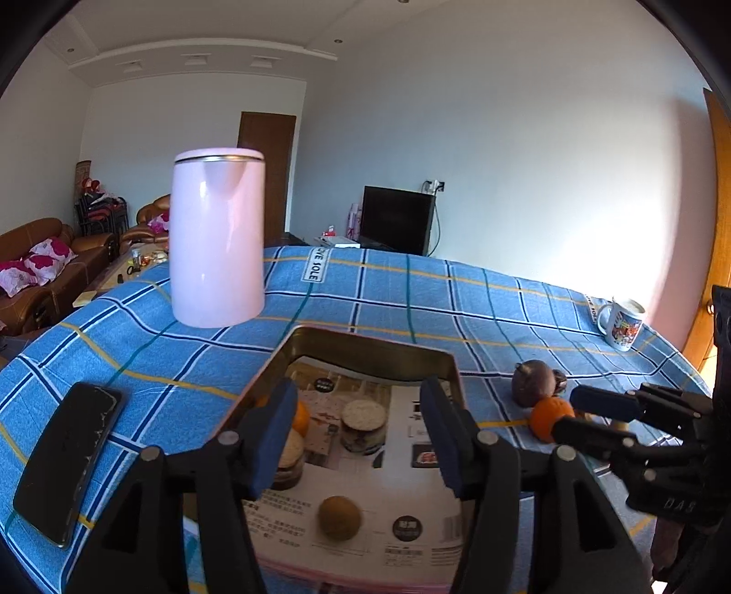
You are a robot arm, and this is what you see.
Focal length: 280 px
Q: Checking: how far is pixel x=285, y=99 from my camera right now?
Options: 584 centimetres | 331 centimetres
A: 331 centimetres
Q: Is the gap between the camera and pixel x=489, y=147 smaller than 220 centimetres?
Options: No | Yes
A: Yes
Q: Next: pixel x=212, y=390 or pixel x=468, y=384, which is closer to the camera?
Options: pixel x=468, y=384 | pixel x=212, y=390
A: pixel x=212, y=390
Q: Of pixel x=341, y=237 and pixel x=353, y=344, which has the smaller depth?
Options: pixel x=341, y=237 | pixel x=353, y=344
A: pixel x=353, y=344
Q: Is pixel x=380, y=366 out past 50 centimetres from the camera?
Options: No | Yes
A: No
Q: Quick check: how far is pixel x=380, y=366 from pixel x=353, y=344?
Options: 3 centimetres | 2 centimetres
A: 3 centimetres
